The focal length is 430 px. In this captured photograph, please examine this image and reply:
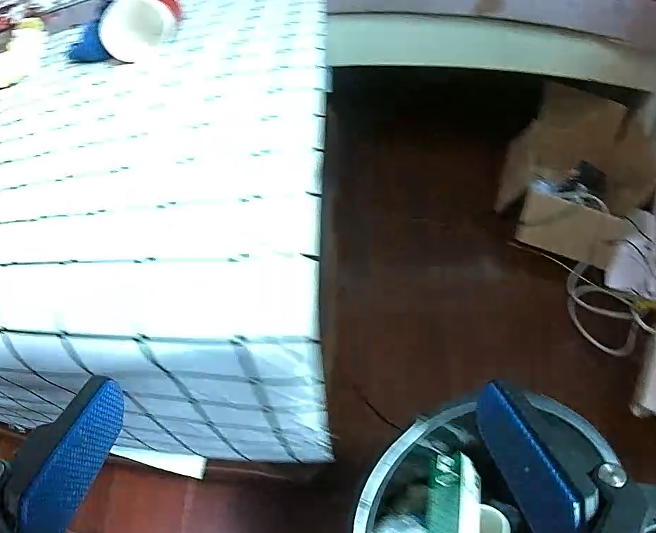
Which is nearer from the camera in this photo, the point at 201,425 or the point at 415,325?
the point at 201,425

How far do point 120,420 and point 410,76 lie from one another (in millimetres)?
1218

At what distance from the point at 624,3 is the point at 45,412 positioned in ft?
3.27

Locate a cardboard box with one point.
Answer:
(567,187)

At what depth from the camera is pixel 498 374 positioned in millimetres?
595

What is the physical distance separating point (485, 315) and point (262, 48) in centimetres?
52.1

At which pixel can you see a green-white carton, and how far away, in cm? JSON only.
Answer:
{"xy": [445, 503], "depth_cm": 36.3}

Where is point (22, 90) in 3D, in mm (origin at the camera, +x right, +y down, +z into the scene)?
(-356, -207, 381)

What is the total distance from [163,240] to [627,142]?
3.008 feet

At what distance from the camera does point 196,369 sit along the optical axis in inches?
7.70

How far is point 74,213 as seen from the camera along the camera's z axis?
0.706 feet

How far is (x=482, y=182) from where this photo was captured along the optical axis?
2.828 ft

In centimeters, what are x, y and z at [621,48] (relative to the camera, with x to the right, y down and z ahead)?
(56.5, -40.3, 59.6)

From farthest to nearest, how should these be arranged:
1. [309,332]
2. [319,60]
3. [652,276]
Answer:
1. [652,276]
2. [319,60]
3. [309,332]

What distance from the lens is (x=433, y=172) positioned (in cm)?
88.6

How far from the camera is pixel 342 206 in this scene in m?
0.83

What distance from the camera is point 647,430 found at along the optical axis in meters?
0.50

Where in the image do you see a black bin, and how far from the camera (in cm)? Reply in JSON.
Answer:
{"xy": [367, 503], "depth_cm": 28.5}

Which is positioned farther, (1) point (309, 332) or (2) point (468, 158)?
(2) point (468, 158)

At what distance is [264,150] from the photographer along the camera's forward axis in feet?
0.76
